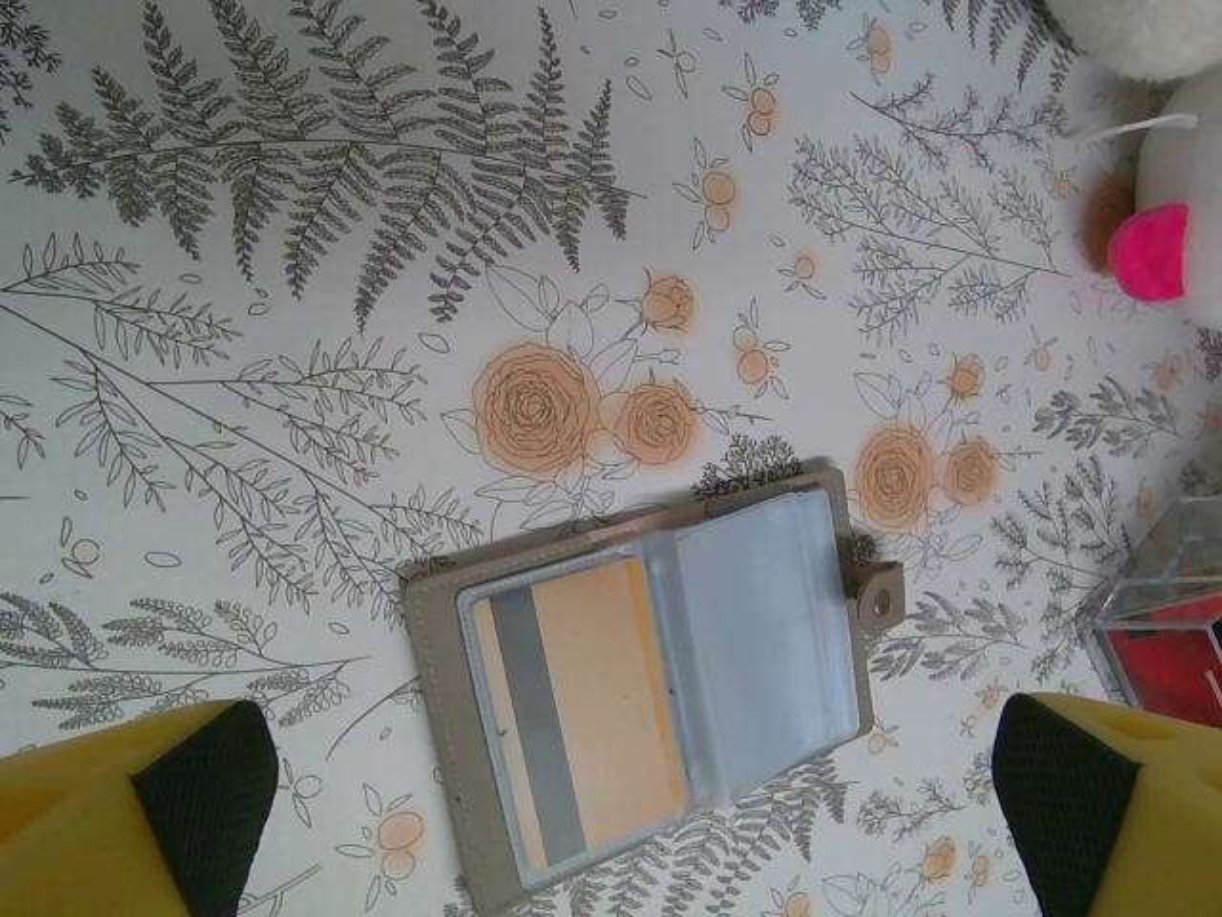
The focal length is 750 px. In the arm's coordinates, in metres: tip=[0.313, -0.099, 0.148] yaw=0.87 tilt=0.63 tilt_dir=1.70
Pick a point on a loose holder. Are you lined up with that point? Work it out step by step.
Loose holder: pixel (438, 650)
Going straight down, the gripper lands at: (430, 583)
Error right in the image ~ 0.001 m
Error up in the image ~ -0.020 m
Image right, in the arm's axes = (cos(yaw), sin(yaw)) = (cos(0.87), sin(0.87)) = (0.645, 0.764)
Image up, in the arm's axes = (-sin(yaw), cos(yaw)) = (-0.764, 0.645)
Move = error right * image right + error up * image up = 0.001 * (0.645, 0.764) + (-0.020) * (-0.764, 0.645) = (0.016, -0.012) m
Goal = tip + move = (0.313, -0.099) + (0.016, -0.012) = (0.329, -0.111) m
Distance to move = sqrt(0.016**2 + (-0.012)**2) = 0.02000 m
Lined up (within 0.02 m)? 0.02000 >= 0.02, so no
